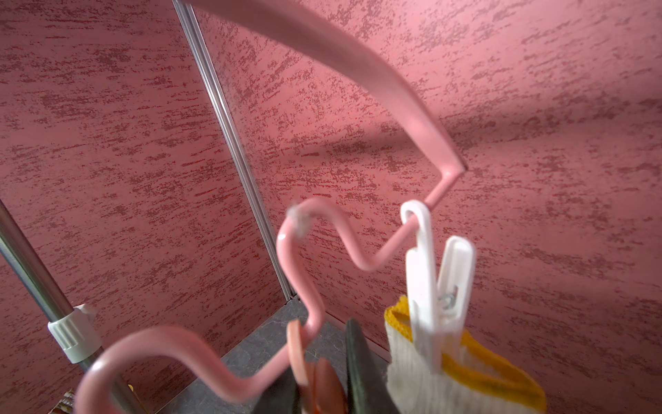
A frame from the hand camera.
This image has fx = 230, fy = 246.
Prompt: Does the end effector have to travel left to line up with the white end clip located at (438, 298)?
A: Yes
B: No
Response: B

Prompt: Estimate how much forward motion is left before the fingertips draw level with the white end clip located at (438, 298).
Response: 0.006 m

